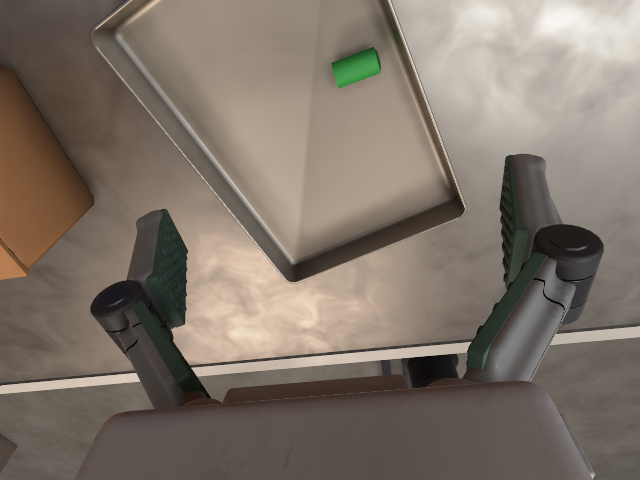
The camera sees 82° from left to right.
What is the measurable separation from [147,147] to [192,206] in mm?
71

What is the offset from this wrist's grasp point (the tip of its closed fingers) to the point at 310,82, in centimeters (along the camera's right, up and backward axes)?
(-1.3, 11.8, -15.0)

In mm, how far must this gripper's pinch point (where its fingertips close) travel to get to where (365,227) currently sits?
241

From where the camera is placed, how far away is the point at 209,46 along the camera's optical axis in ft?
0.961

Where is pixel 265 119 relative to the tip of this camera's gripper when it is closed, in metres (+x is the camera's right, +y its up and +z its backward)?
(-0.053, 0.093, -0.169)

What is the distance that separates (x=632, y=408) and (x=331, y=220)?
2.617 meters

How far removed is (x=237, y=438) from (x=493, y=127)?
34.6cm

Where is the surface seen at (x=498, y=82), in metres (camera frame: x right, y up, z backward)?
(0.149, 0.132, -0.307)

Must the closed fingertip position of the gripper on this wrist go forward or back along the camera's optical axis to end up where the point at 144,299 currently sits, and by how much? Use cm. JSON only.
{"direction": "back", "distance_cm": 4.1}

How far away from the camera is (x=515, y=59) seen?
0.296 m

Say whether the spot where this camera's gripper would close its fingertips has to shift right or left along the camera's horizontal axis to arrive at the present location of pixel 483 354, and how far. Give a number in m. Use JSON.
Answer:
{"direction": "right", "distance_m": 0.030}

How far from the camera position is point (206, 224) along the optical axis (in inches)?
15.78

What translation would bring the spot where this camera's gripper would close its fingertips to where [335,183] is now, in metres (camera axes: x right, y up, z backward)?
(0.011, 0.042, -0.206)

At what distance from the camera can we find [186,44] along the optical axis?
0.959ft

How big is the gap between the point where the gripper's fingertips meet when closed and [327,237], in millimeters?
246

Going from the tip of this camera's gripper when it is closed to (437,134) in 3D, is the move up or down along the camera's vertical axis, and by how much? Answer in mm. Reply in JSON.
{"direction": "up", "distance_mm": 72}

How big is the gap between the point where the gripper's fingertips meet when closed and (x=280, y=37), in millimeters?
198

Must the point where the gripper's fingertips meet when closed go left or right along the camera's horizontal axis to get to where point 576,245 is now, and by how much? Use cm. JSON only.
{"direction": "right", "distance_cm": 6.1}

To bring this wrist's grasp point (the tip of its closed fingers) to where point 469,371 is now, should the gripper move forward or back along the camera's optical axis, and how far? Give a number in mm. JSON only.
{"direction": "back", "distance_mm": 76}

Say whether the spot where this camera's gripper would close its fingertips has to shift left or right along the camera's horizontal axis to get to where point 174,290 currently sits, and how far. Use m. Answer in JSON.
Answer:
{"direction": "left", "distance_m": 0.057}
